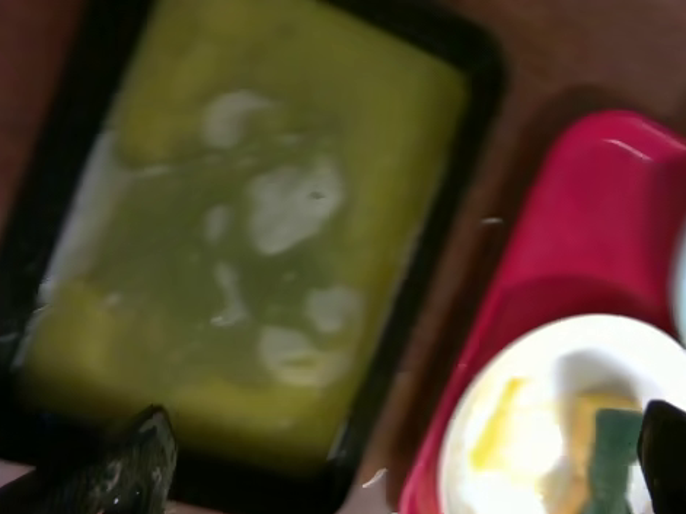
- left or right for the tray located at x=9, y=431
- Hmm, left.
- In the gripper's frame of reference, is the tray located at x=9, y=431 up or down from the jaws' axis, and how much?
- It's 9.7 centimeters down in the gripper's frame.
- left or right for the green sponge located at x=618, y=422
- Hmm, right.
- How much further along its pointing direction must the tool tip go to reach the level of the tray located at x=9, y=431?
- 9.2 centimeters from the fingertips.
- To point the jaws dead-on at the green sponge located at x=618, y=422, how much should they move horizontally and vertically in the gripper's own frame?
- It's 12.9 centimeters right and 14.6 centimeters down.
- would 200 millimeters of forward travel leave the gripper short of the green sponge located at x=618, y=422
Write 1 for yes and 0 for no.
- 0
